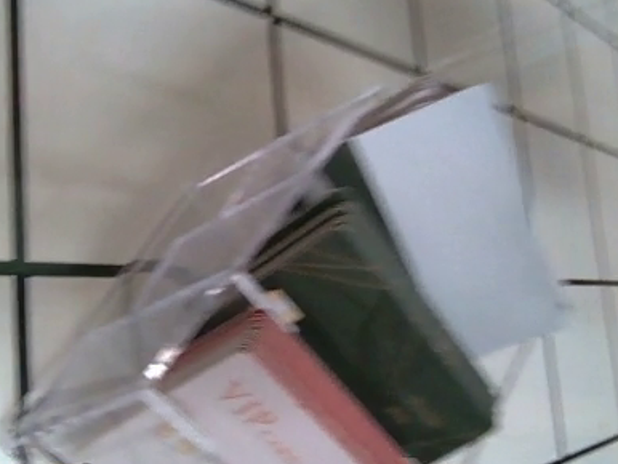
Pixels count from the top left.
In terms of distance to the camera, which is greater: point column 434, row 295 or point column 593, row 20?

point column 593, row 20

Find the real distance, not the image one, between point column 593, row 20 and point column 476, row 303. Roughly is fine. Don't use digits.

forty-two centimetres

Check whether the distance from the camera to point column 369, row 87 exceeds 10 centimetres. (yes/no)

yes

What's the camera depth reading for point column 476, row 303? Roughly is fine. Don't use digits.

nineteen centimetres

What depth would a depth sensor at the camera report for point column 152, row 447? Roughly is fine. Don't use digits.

fifteen centimetres

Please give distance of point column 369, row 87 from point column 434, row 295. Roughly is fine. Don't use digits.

thirteen centimetres

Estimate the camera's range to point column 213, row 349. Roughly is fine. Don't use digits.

fourteen centimetres

